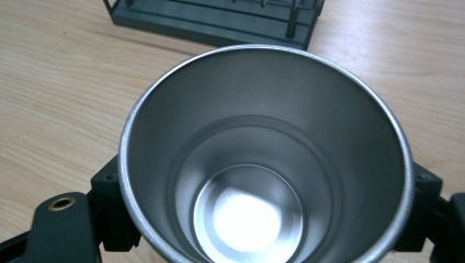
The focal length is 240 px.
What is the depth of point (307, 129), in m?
0.088
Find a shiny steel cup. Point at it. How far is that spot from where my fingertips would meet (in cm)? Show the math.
Where the fingertips would meet: pixel (250, 145), depth ≈ 11.2 cm
Shiny steel cup: pixel (265, 161), depth ≈ 11.1 cm
Forward = object depth - fingertip depth = 11.1 - 11.2 = -0.1 cm
Right of the fingertips ≈ 0.7 cm
Down from the fingertips ≈ 0.8 cm
Distance = √(forward² + right² + down²) = √((-0.1)² + 0.7² + 0.8²) = 1.1 cm
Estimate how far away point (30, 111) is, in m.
0.210
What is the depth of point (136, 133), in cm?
6.2
